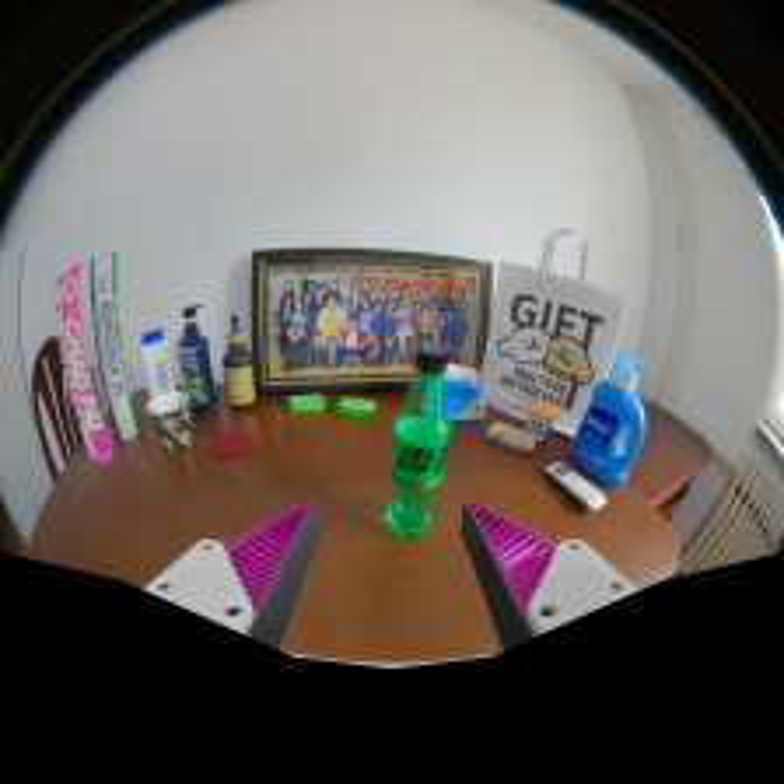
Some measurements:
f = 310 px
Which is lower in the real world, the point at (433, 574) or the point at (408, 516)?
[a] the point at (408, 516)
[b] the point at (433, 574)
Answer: b
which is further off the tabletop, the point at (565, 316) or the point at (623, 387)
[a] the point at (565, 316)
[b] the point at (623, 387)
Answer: a
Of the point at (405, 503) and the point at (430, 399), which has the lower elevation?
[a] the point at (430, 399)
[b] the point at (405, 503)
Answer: b
